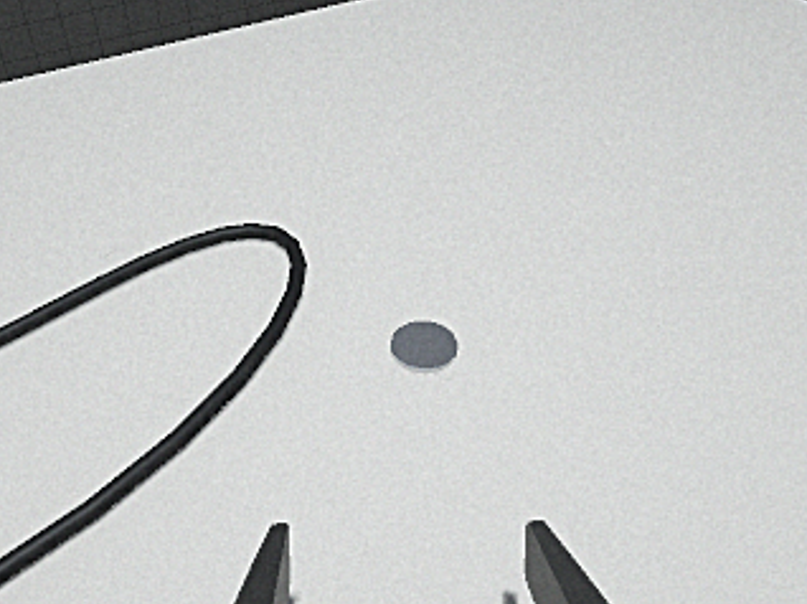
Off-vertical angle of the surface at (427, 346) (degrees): 90 degrees
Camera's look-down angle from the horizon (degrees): 43 degrees
